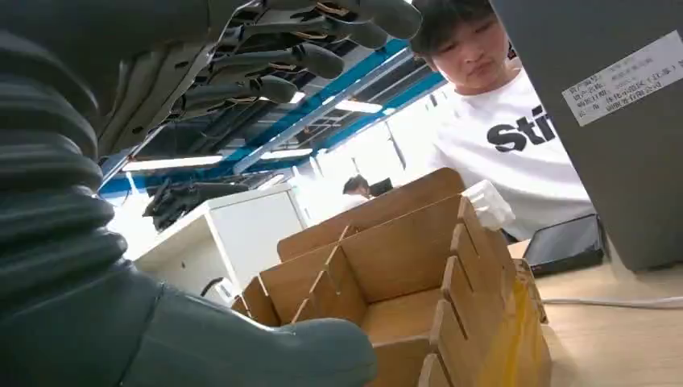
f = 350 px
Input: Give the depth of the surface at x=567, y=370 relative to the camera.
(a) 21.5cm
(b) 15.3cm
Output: a
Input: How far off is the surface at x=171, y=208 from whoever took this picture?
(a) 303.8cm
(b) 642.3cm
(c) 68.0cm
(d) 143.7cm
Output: c
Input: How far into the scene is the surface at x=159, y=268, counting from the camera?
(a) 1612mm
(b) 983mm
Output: b
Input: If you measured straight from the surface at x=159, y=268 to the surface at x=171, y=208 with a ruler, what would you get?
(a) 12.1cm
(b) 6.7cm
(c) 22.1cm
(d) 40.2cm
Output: d
